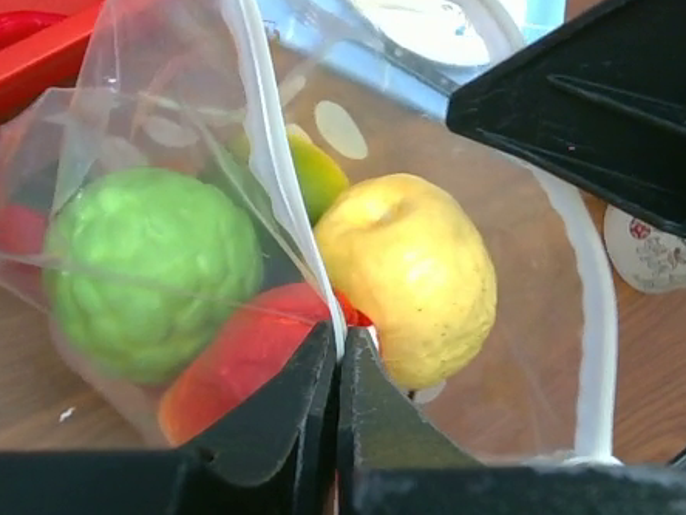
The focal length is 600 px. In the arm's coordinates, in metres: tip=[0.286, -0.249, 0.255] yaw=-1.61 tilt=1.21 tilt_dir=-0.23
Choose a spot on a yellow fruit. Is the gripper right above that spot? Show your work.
Yellow fruit: at (402, 248)
Where the gripper would land: (174, 398)
Gap right in the picture ≈ 0.035 m
Gap up in the picture ≈ 0.036 m
Picture right, in the arm's axes = (cos(yaw), sin(yaw)) = (cos(-1.61), sin(-1.61)) = (-0.039, -0.999)
Picture up, in the arm's axes = (-sin(yaw), cos(yaw)) = (0.999, -0.039)
Move = gap right × picture right + gap up × picture up = 0.035 × (-0.039, -0.999) + 0.036 × (0.999, -0.039) = (0.035, -0.036) m
Target = tip + move = (0.286, -0.249) + (0.035, -0.036) = (0.321, -0.285) m
Length of the move = √(0.035² + (-0.036)²) = 0.050 m
Lined up (within 0.02 m)? 0.050 ≥ 0.02, so no
